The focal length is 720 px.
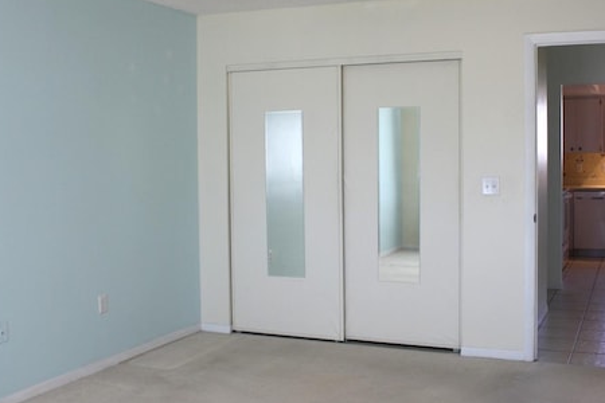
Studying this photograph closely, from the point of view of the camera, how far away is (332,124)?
4.98 m

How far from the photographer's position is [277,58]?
5.10 m

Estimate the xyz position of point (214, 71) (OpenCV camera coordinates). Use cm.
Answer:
(-65, -96, 532)

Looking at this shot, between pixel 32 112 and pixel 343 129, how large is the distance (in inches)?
79.4

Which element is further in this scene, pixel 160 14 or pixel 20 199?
pixel 160 14

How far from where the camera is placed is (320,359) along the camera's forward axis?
15.2 ft

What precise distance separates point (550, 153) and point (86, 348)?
457cm

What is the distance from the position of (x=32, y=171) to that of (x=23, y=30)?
76cm

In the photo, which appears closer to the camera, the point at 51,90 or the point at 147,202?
the point at 51,90

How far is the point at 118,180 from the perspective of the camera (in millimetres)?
4623

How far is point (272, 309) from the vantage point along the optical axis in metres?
5.29

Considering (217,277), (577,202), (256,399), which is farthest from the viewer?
(577,202)

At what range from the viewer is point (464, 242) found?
460cm

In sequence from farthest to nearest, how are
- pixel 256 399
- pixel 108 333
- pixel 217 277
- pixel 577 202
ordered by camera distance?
pixel 577 202
pixel 217 277
pixel 108 333
pixel 256 399

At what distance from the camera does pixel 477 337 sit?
4607 mm

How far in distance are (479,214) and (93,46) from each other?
2.61m

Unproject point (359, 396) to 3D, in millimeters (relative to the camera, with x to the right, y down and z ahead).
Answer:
(309, 1055, 3865)

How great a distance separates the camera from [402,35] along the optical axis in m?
4.70

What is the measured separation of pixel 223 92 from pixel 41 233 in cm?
180

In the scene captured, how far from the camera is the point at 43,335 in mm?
4098

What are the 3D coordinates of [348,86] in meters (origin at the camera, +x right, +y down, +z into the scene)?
(0.32, -0.80, 4.95)

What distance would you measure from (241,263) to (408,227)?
1.32 m
